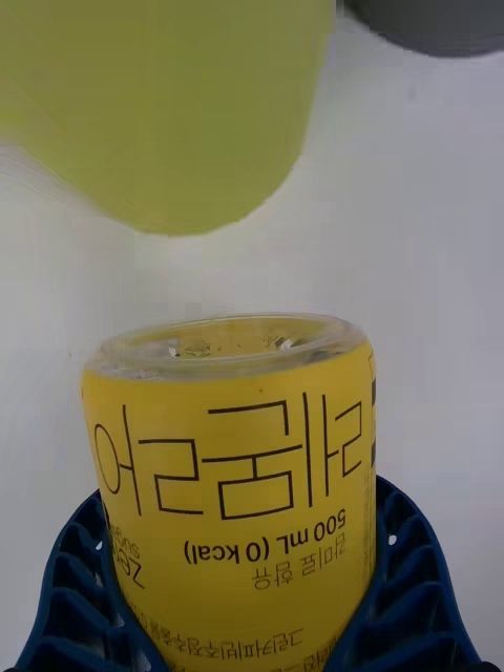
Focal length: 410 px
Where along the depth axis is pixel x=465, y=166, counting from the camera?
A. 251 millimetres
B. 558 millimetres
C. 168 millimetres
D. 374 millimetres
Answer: A. 251 millimetres
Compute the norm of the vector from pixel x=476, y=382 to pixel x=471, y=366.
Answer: 9 millimetres
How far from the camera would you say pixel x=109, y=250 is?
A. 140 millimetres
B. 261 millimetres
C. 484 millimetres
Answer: B. 261 millimetres
